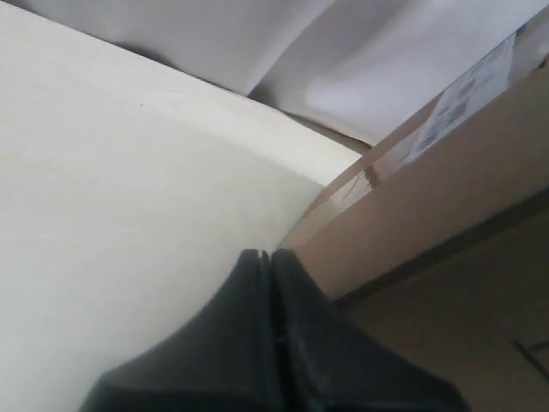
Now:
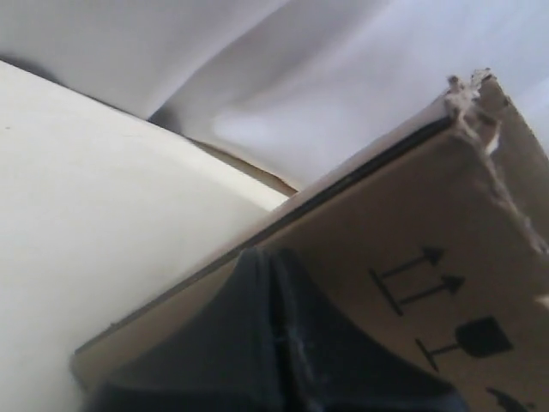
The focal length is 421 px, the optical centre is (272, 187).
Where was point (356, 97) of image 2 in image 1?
[443, 56]
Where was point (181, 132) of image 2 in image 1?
[277, 106]
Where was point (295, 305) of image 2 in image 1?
on the gripper
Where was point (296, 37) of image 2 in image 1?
[382, 1]
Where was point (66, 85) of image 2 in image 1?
[181, 69]
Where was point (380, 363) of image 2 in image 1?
on the gripper
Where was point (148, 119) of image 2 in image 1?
[248, 96]
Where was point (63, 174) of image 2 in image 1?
[186, 143]
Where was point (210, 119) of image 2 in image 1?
[302, 91]
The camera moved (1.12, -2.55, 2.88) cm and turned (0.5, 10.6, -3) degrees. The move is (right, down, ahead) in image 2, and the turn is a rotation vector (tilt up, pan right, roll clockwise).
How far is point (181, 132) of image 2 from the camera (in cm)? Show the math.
Match in image 1: (277, 106)
Lens distortion: small
Corrected for the turn = (277, 106) rotated by (-0.5, -10.6, 3) degrees = (203, 107)
Shift in y = 107 - 132 = -25 px
Pixels from centre = 107 - 187 = -80 px
Depth = (focal length * move down - pixels from centre * move ahead) / shift = (421 * (-2.55) - (-80) * 2.88) / (-25) = (-1073.55 - (-230.4)) / (-25) = -843.15 / (-25) = 33.7 cm
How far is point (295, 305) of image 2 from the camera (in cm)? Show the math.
Match in image 1: it moves with the camera, so can't triangulate
Depth ~ 8.5 cm
